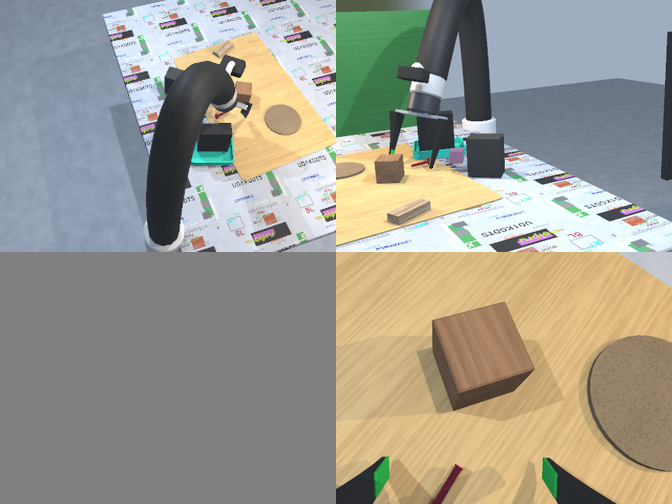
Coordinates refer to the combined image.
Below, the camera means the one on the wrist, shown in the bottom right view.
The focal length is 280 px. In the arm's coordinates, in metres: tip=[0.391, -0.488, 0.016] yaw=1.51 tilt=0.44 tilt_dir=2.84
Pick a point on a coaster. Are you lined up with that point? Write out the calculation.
Coaster: at (649, 402)
Spot straight below the gripper: (464, 467)
Error right in the image ≈ 0.124 m
Error up in the image ≈ 0.043 m
Image right, in the arm's axes = (cos(yaw), sin(yaw)) = (cos(1.51), sin(1.51)) = (0.061, 0.998)
Image up, in the arm's axes = (-sin(yaw), cos(yaw)) = (-0.998, 0.061)
Move = error right × image right + error up × image up = 0.124 × (0.061, 0.998) + 0.043 × (-0.998, 0.061) = (-0.035, 0.126) m
Target = tip + move = (0.391, -0.488) + (-0.035, 0.126) = (0.356, -0.362) m
Distance to move = √((-0.035)² + 0.126²) = 0.131 m
Lined up (within 0.02 m)? 0.131 ≥ 0.02, so no
